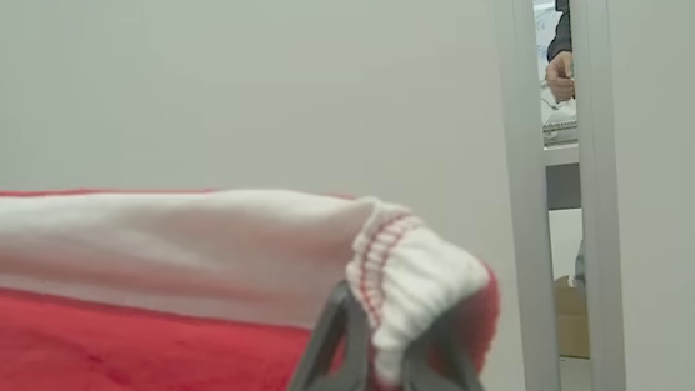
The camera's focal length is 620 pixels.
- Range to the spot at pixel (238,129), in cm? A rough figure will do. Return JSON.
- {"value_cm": 78}
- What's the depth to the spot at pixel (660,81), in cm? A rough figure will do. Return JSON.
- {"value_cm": 57}
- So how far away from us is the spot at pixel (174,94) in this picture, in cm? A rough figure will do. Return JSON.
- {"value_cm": 82}
